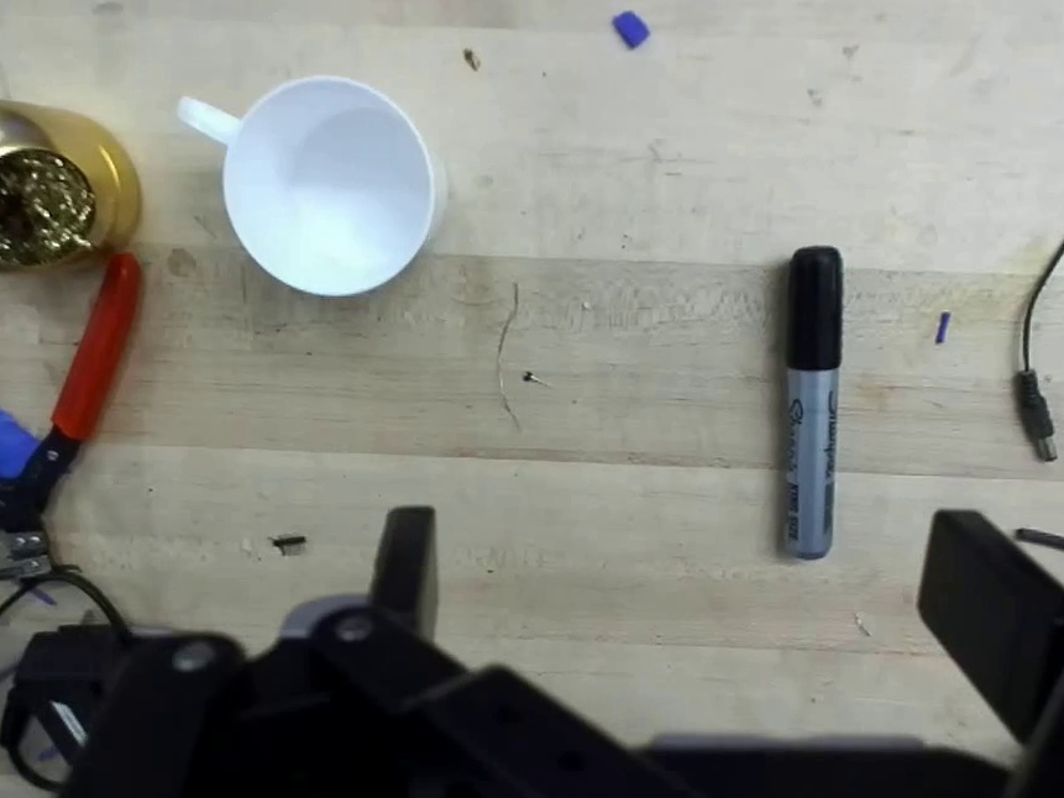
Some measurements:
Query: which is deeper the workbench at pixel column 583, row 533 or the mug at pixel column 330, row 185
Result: the workbench
